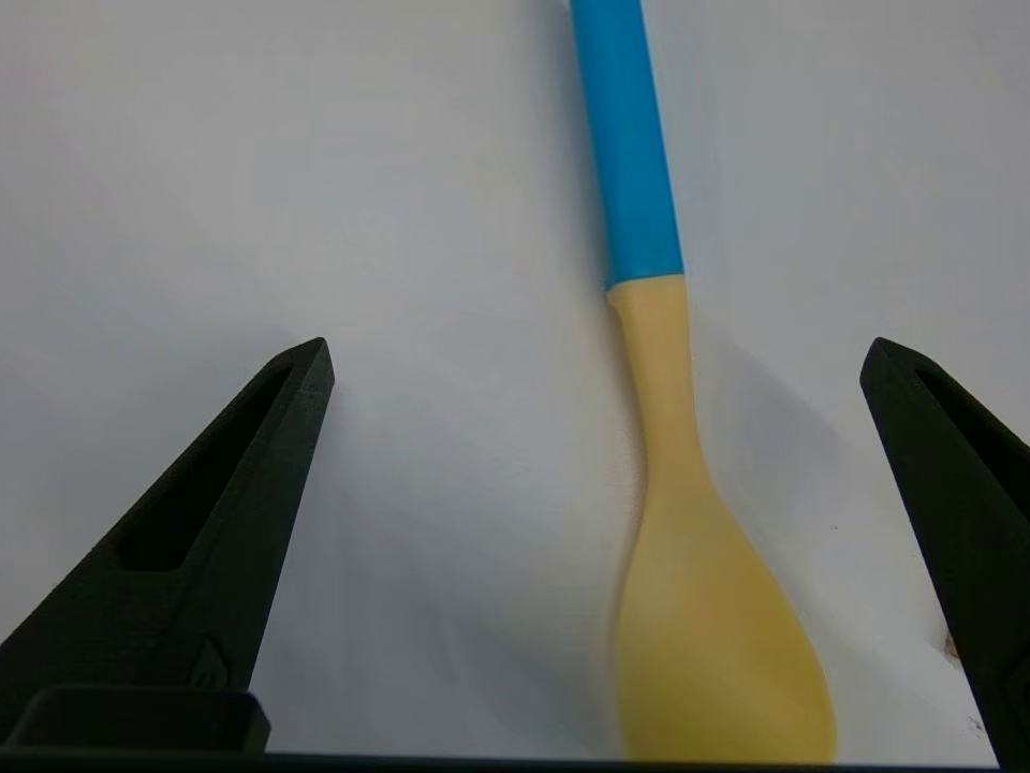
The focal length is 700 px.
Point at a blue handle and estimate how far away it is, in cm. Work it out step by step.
Location: (645, 218)
Edge pixels: (592, 143), (661, 134)
Span in the image = √((661 - 592)² + (143 - 134)²) = 70 px
Actual span ≈ 1.5 cm
Distance from the camera = focal length · actual span / span in the image = 700 · 1.5 / 70 = 15.0 cm
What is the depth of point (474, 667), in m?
0.139
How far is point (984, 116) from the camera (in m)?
0.188
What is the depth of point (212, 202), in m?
0.151
